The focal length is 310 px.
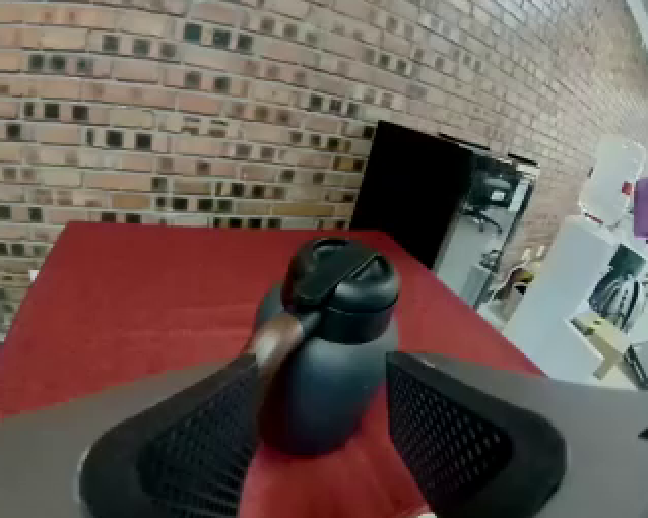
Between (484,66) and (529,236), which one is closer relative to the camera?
(484,66)

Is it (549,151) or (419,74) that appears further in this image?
(549,151)

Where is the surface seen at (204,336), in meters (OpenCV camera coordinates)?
(-0.167, 0.112, 0.420)

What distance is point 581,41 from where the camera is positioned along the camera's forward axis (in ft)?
3.963

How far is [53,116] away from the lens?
0.564 m

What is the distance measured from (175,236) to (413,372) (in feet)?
2.031

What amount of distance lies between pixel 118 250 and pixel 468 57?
1.304 m

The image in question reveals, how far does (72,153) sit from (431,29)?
1.197 meters

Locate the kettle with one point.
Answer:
(332, 348)

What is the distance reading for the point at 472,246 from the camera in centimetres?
85.3

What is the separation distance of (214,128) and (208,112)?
0.160 feet

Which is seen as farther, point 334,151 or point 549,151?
point 549,151

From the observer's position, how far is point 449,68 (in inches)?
37.60

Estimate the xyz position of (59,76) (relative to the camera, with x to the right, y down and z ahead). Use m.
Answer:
(-0.657, -0.416, 0.517)

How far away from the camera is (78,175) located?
2.214ft

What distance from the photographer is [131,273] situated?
1.561 feet

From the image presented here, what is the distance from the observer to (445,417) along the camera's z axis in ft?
0.248

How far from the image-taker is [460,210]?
28.84 inches
